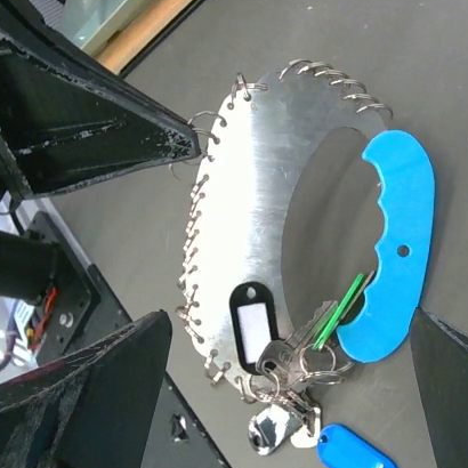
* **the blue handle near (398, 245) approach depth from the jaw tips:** 6.8 centimeters
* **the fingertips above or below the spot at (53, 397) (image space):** above
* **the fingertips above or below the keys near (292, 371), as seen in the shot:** above
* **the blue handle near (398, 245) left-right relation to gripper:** right
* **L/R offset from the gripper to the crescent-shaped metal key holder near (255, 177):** left 1.9 centimeters
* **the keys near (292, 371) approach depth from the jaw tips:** 2.1 centimeters
